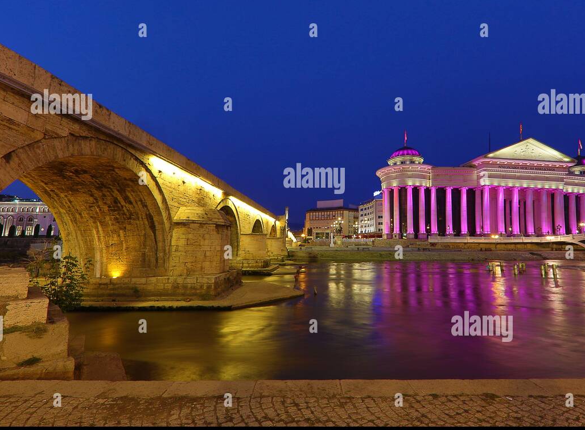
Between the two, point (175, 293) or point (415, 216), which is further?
point (415, 216)

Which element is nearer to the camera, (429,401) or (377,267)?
(429,401)

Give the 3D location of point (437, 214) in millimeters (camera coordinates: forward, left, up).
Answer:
(75386, -29884, 168)

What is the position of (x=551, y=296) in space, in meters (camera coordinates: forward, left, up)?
(15.82, -11.30, -3.54)

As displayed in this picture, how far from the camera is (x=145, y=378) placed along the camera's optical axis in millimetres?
6846

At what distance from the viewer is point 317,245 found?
6901 cm

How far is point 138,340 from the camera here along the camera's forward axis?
944 centimetres

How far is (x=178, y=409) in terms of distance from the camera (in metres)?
3.65

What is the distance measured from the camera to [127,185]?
12.7 metres

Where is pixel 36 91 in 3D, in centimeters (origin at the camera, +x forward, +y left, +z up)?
(744, 488, 238)

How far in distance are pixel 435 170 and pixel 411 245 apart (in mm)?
24439

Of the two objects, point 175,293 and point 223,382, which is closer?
point 223,382

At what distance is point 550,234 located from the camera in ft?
237

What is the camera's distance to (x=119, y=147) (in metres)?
11.2

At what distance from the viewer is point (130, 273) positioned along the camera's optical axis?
14.6 metres

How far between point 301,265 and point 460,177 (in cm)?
5014

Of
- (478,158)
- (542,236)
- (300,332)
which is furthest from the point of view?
(478,158)

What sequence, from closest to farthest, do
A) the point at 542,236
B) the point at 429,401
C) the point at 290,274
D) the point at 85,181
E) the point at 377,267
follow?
the point at 429,401 → the point at 85,181 → the point at 290,274 → the point at 377,267 → the point at 542,236

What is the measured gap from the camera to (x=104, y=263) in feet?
48.6

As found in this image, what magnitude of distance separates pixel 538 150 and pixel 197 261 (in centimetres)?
8183

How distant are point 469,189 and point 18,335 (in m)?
79.1

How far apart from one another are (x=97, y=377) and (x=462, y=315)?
1020 centimetres
